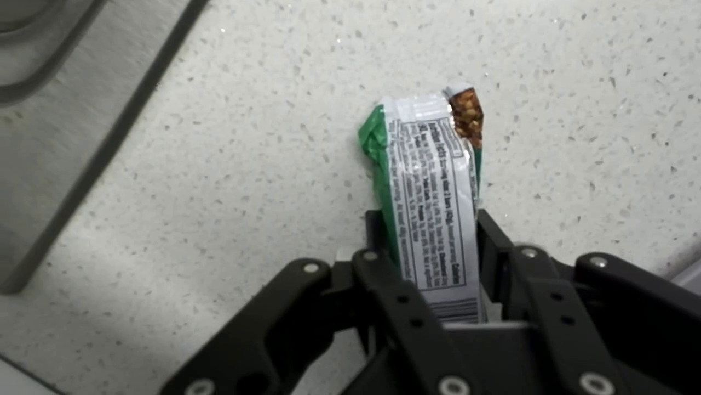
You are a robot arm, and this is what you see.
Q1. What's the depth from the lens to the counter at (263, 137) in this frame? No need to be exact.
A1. From the look of it, the counter at (263, 137) is 0.17 m from the camera.

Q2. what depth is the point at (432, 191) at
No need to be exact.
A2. Along the camera's viewing axis, the point at (432, 191) is 0.15 m out.

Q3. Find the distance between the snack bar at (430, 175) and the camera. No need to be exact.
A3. Measured from the camera, the snack bar at (430, 175) is 0.15 m away.

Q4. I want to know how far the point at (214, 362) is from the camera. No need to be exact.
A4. The depth of the point at (214, 362) is 0.08 m.

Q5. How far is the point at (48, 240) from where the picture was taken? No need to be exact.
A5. From the look of it, the point at (48, 240) is 0.19 m from the camera.

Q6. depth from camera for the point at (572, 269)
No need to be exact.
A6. From the look of it, the point at (572, 269) is 0.13 m from the camera.

